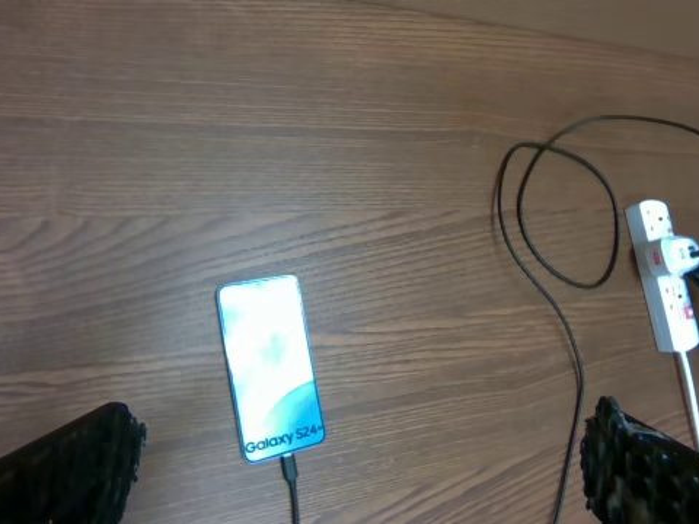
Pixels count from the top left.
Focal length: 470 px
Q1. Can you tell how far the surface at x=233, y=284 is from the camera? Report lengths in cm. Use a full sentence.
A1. Judging by eye, the surface at x=233, y=284 is 43.4 centimetres from the camera.

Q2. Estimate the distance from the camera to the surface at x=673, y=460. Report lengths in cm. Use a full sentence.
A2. The surface at x=673, y=460 has a depth from the camera of 7.0 centimetres.

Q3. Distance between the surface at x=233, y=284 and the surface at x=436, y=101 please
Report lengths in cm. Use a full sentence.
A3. distance from the surface at x=233, y=284 to the surface at x=436, y=101 is roughly 32.5 centimetres

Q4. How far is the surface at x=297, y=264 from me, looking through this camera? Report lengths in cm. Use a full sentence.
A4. Seen from the camera, the surface at x=297, y=264 lies at a depth of 46.6 centimetres.

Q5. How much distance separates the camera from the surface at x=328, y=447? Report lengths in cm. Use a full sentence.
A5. The surface at x=328, y=447 has a depth from the camera of 44.4 centimetres.

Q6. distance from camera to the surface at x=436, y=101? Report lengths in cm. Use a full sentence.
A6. The camera depth at the surface at x=436, y=101 is 56.3 centimetres.

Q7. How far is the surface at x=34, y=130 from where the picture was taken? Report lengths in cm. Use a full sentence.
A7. The surface at x=34, y=130 sits 40.7 centimetres from the camera.

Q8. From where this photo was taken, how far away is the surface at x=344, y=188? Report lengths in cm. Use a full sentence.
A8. The estimated depth of the surface at x=344, y=188 from the camera is 49.8 centimetres.

